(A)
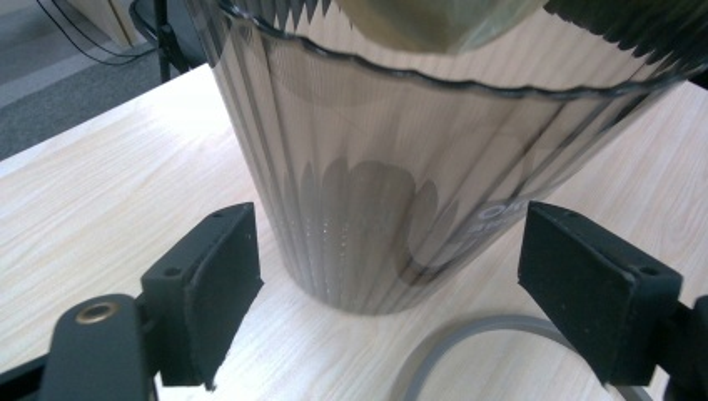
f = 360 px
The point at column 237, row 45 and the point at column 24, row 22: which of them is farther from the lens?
the point at column 24, row 22
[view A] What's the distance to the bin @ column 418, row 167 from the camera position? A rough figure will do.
approx. 4 inches
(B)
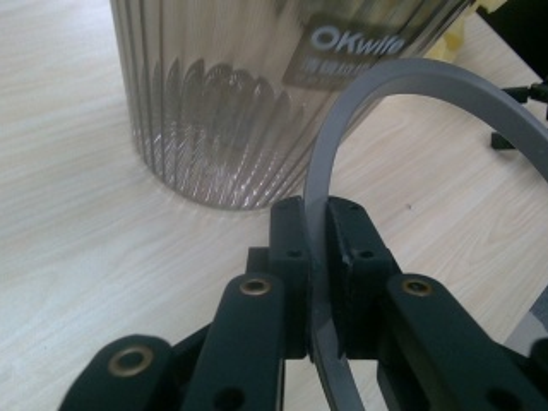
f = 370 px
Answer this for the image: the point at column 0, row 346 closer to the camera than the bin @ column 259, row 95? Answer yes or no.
no
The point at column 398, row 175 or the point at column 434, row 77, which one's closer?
the point at column 434, row 77
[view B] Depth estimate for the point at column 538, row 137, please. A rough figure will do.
approx. 7 inches
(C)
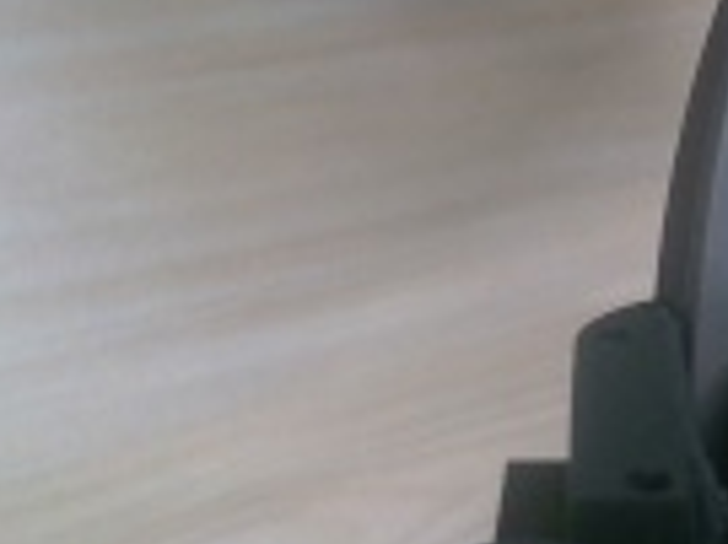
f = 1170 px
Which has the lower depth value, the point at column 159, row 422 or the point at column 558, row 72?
the point at column 159, row 422
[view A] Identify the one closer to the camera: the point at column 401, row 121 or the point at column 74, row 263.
the point at column 401, row 121
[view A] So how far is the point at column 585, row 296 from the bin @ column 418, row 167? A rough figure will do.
approx. 2 inches
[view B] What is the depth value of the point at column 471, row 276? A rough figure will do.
approx. 14 inches
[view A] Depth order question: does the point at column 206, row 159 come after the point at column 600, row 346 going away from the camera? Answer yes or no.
yes
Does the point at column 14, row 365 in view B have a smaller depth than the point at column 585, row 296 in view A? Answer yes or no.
no
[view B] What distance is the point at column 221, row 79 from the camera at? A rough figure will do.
approx. 7 inches
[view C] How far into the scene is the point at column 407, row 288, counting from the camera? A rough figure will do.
approx. 12 inches
